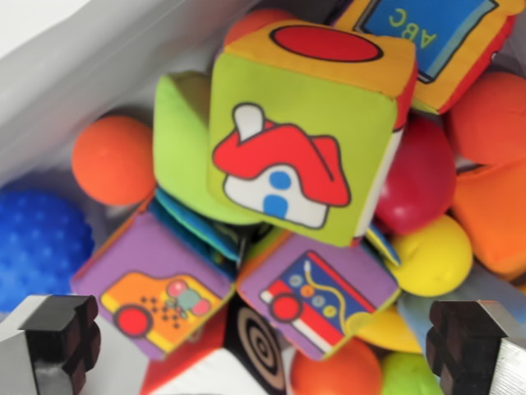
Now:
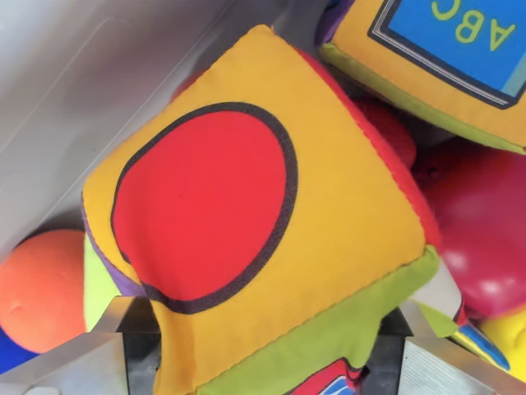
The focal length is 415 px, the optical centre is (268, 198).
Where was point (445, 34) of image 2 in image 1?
[396, 35]
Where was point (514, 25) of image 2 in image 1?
[435, 34]
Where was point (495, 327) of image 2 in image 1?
[401, 243]
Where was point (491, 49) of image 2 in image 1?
[421, 47]
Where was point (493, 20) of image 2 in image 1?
[424, 30]
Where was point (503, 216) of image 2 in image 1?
[416, 161]
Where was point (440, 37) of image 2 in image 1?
[393, 34]
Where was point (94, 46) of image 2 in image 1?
out of view
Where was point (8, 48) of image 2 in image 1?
out of view
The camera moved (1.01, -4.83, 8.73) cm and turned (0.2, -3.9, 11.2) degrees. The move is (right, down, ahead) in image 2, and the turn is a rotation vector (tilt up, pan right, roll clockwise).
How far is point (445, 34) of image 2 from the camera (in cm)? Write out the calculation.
In image 1: (396, 35)
Lens distortion: small
With the camera's turn undone = (396, 35) rotated by (-0.2, 3.9, -11.2) degrees = (392, 8)
Disparity in x = 392 - 445 = -53 px
Pixels from centre = 392 - 268 = 124 px
Depth = (focal length · move right - pixels from centre · move ahead) / disparity = (415 · 1.01 - 124 · 8.73) / (-53) = (419.15 - 1082.52) / (-53) = -663.37 / (-53) = 12.5 cm
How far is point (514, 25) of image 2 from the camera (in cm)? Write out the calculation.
In image 1: (435, 34)
Lens distortion: small
With the camera's turn undone = (435, 34) rotated by (-0.2, 3.9, -11.2) degrees = (432, -2)
Disparity in x = 432 - 514 = -82 px
Pixels from centre = 432 - 268 = 164 px
Depth = (focal length · move right - pixels from centre · move ahead) / disparity = (415 · 1.01 - 164 · 8.73) / (-82) = (419.15 - 1431.72) / (-82) = -1012.57 / (-82) = 12.3 cm
